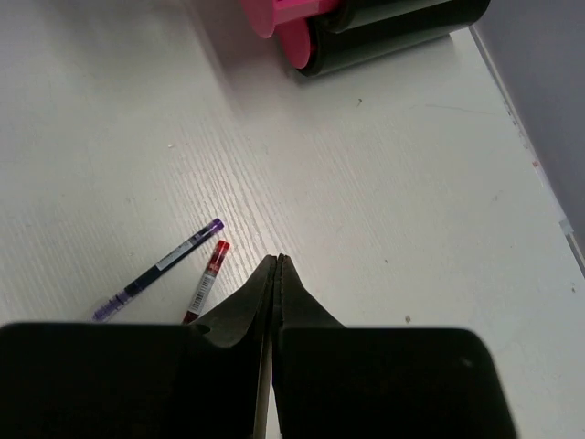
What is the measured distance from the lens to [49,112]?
265 millimetres

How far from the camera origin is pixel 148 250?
0.270 m

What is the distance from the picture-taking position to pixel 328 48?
0.282 m

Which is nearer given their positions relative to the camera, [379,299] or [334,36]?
[334,36]

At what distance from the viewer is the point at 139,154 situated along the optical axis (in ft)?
0.913

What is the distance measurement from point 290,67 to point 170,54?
0.104 meters

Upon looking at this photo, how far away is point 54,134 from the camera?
264 mm

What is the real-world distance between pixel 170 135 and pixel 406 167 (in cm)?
21.6

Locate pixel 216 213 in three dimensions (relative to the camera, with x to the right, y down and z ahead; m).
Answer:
(-0.061, -0.009, 0.288)

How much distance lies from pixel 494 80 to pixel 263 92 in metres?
0.273

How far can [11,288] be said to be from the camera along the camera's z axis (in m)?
0.242

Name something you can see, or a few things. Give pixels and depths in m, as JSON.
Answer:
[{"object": "dark blue pen", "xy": [160, 268], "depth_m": 0.265}, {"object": "red pen", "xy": [206, 282], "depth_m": 0.272}]

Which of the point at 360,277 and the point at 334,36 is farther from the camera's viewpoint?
the point at 360,277

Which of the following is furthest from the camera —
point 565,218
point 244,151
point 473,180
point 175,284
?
point 565,218

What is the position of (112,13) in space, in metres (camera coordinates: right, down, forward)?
(-0.147, -0.173, 0.289)

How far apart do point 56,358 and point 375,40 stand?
330 millimetres

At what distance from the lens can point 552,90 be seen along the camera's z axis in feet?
1.208

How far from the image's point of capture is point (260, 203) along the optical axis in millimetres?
299
